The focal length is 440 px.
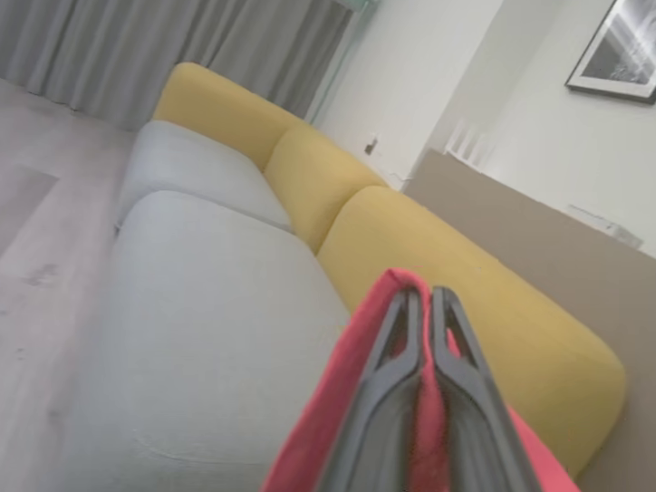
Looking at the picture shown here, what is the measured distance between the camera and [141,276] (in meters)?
0.99

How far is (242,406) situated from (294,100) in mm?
3265

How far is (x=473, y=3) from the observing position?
6.474 feet

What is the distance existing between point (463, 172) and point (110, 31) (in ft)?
8.75

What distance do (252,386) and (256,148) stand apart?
2179 mm

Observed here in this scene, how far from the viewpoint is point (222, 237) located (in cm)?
129.8

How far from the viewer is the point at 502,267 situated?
1.06 meters

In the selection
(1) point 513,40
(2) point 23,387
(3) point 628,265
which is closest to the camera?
(3) point 628,265

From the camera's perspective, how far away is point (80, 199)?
6.646 feet

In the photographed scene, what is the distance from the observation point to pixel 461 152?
196.3cm

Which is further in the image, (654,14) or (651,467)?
(654,14)

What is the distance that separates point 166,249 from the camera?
1107 millimetres

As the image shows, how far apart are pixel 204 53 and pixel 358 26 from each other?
1.10 m

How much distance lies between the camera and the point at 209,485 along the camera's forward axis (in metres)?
0.60

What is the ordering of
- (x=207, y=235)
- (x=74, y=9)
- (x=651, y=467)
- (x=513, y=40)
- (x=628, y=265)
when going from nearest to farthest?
1. (x=651, y=467)
2. (x=628, y=265)
3. (x=207, y=235)
4. (x=513, y=40)
5. (x=74, y=9)

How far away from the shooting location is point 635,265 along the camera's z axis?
916 millimetres

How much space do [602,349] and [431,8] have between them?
2.13 m

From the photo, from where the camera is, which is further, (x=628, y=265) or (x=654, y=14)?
(x=654, y=14)

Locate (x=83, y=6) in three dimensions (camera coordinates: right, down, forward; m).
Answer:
(-1.486, -1.479, 3.092)

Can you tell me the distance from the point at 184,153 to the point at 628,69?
1753 mm

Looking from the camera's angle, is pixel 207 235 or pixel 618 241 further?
pixel 207 235

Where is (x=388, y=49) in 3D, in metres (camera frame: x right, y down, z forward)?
(0.358, -1.165, 2.646)

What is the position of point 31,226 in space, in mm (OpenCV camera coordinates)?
(-958, -62, 1658)
